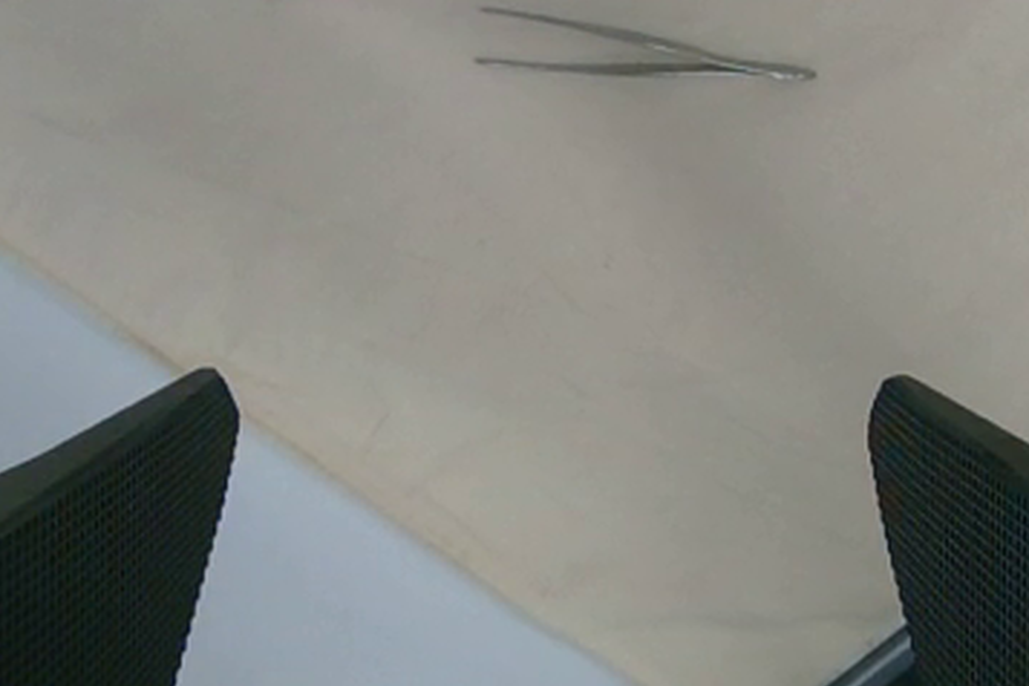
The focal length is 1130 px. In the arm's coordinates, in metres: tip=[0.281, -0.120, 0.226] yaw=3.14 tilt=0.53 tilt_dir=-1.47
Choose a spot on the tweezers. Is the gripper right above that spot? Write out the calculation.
Tweezers: at (690, 59)
Spot straight below the gripper: (598, 79)
Gap right in the image ≈ 0.028 m
Gap up in the image ≈ 0.007 m
Image right, in the arm's axes = (cos(yaw), sin(yaw)) = (cos(3.14), sin(3.14)) = (-1.000, 0.002)
Image up, in the arm's axes = (-sin(yaw), cos(yaw)) = (-0.002, -1.000)
Move = gap right × image right + gap up × image up = 0.028 × (-1.000, 0.002) + 0.007 × (-0.002, -1.000) = (-0.028, -0.007) m
New position = tip + move = (0.281, -0.120) + (-0.028, -0.007) = (0.253, -0.127) m
Distance to move = √((-0.028)² + (-0.007)²) = 0.029 m
Lined up (within 0.02 m)? 0.029 ≥ 0.02, so no
